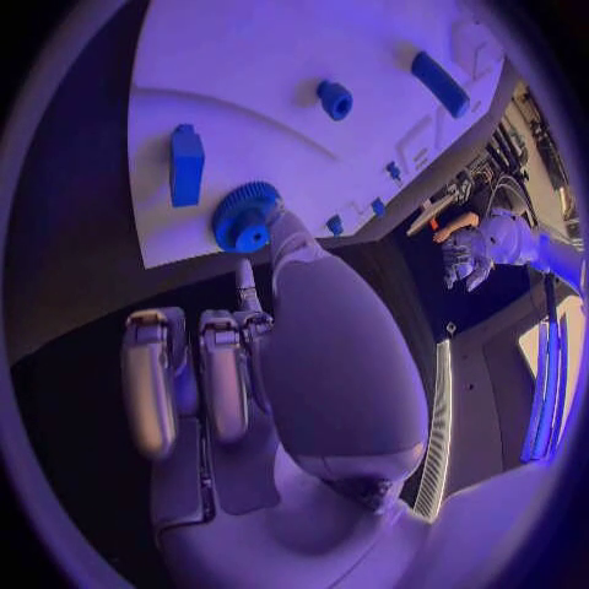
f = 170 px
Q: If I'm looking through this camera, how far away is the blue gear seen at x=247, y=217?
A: 11.1cm.
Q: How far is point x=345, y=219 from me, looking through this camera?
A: 25.6cm.
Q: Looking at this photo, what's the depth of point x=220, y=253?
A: 16.7cm.
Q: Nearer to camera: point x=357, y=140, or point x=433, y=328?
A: Point x=357, y=140.
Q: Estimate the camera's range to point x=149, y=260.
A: 10.3cm.
